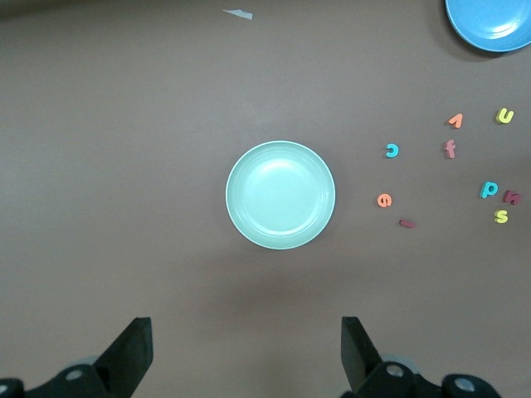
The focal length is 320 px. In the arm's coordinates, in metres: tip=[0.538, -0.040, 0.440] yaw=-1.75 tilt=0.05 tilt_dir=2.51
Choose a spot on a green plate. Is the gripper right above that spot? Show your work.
Green plate: at (280, 190)
Where the gripper would land: (268, 204)
Error right in the image: about 0.024 m
Error up in the image: about 0.025 m
Image right, in the arm's axes = (cos(yaw), sin(yaw)) = (cos(-1.75), sin(-1.75)) = (-0.178, -0.984)
Image up, in the arm's axes = (-sin(yaw), cos(yaw)) = (0.984, -0.178)
Move = error right * image right + error up * image up = 0.024 * (-0.178, -0.984) + 0.025 * (0.984, -0.178) = (0.020, -0.028) m
Target = tip + move = (0.538, -0.040) + (0.020, -0.028) = (0.558, -0.068) m
Length of the move = sqrt(0.020^2 + (-0.028)^2) = 0.034 m
Lined up (within 0.02 m)? 0.034 >= 0.02, so no
